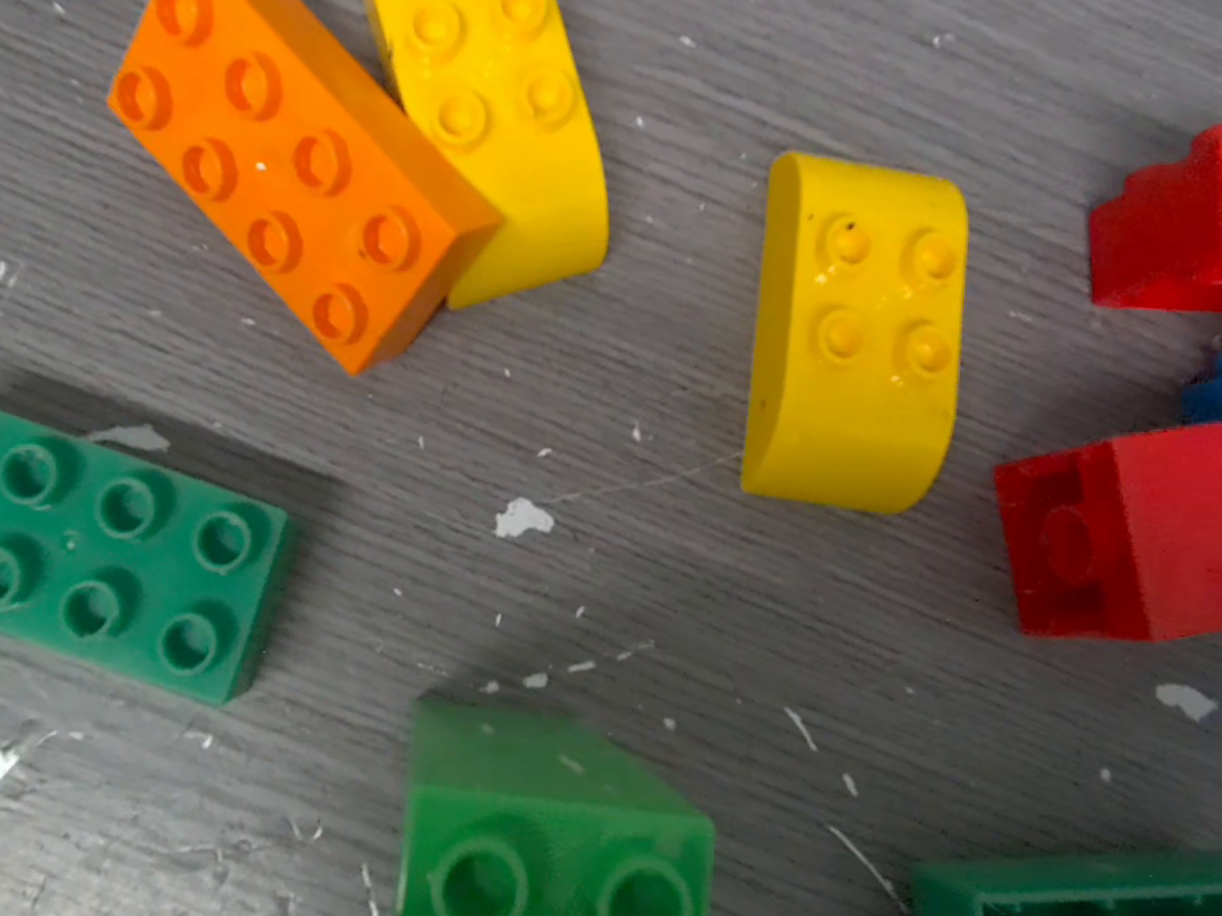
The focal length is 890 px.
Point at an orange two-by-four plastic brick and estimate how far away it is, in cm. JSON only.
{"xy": [246, 100], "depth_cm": 14.4}
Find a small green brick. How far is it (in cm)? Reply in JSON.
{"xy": [25, 532], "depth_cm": 14.4}
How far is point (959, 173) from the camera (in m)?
0.183
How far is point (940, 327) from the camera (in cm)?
15.5
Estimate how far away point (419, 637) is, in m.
0.166
